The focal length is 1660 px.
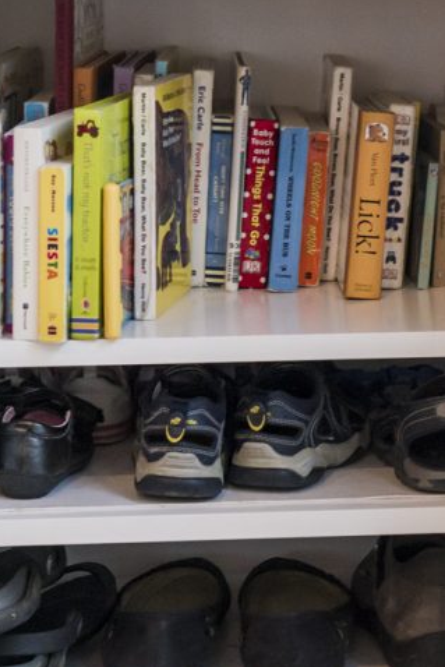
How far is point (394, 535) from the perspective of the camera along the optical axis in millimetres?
1377

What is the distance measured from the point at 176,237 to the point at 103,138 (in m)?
0.20

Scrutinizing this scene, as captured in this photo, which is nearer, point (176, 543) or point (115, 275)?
point (115, 275)

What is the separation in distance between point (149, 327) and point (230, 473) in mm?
139

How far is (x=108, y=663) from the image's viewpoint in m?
1.35

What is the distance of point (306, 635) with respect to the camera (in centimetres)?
134

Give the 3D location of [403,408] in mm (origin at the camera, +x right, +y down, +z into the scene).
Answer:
(153, 63, 1394)

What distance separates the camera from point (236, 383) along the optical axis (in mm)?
1541

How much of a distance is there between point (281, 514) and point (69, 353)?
0.66 feet

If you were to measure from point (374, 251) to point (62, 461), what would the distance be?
33 cm

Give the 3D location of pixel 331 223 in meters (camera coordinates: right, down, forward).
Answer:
(0.10, -0.10, 1.51)

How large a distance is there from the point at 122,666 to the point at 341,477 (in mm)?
234

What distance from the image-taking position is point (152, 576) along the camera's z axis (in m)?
1.53

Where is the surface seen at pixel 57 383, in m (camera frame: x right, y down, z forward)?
(-0.15, 0.05, 1.55)

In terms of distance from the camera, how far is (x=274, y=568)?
1.50 metres

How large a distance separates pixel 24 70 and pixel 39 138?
25 centimetres

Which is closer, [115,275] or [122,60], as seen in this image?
[115,275]

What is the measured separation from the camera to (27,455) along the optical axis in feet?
4.28

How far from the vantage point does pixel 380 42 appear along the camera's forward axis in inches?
63.5

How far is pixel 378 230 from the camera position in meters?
1.46
